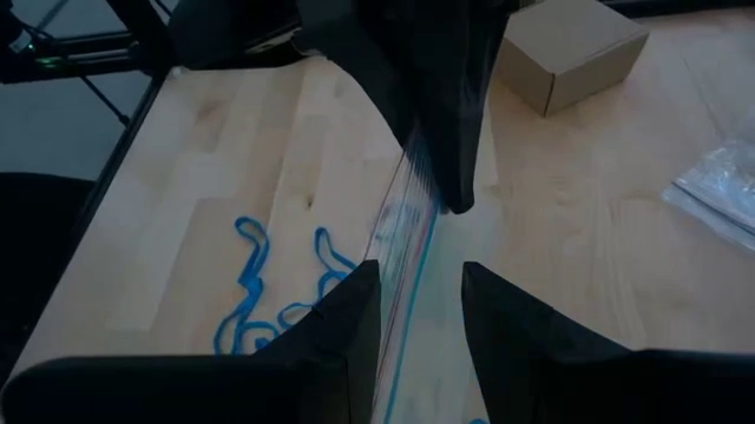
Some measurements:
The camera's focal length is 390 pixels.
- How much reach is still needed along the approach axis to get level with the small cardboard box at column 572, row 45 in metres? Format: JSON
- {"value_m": 0.291}
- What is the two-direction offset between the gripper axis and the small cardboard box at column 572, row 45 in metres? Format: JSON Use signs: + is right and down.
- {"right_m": 0.167, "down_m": -0.078}
